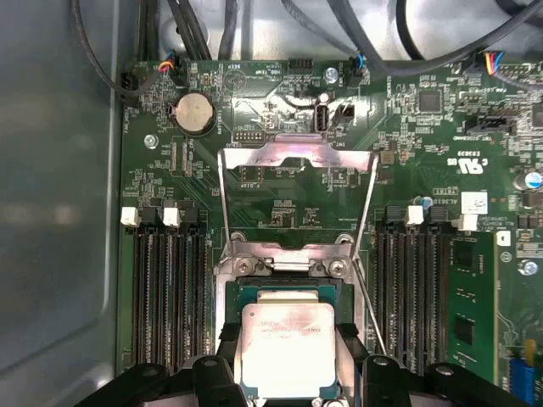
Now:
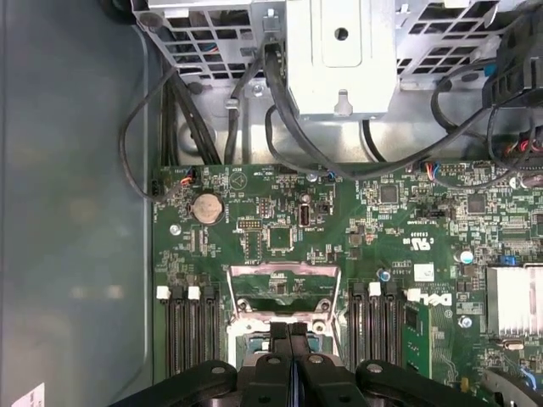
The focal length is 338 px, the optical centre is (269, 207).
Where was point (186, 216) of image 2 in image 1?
[166, 125]
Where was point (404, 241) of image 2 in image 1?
[449, 161]
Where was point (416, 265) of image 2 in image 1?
[464, 193]
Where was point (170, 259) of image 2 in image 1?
[143, 180]
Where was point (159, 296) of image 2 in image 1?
[124, 220]
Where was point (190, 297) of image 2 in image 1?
[166, 222]
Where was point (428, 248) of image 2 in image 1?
[479, 171]
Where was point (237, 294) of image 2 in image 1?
[230, 226]
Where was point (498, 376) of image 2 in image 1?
out of view
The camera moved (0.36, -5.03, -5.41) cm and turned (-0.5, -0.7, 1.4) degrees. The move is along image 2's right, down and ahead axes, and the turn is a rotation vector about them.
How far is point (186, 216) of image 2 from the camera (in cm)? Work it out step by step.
Match in image 1: (166, 125)
Lens distortion: small
Without the rotation = (166, 125) rotated by (0.5, 0.7, -1.4) degrees = (168, 125)
Shift in y = 125 - 216 = -91 px
Pixels from centre = 125 - 207 = -82 px
Depth = (focal length * move down - pixels from centre * move ahead) / shift = (338 * (-5.03) - (-82) * (-5.41)) / (-91) = (-1700.14 - 443.62) / (-91) = -2143.76 / (-91) = 23.6 cm
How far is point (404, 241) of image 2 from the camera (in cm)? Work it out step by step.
Match in image 1: (449, 161)
Lens distortion: small
Without the rotation = (449, 161) rotated by (0.5, 0.7, -1.4) degrees = (453, 153)
Shift in y = 153 - 241 = -88 px
Pixels from centre = 153 - 207 = -54 px
Depth = (focal length * move down - pixels from centre * move ahead) / shift = (338 * (-5.03) - (-54) * (-5.41)) / (-88) = (-1700.14 - 292.14) / (-88) = -1992.28 / (-88) = 22.6 cm
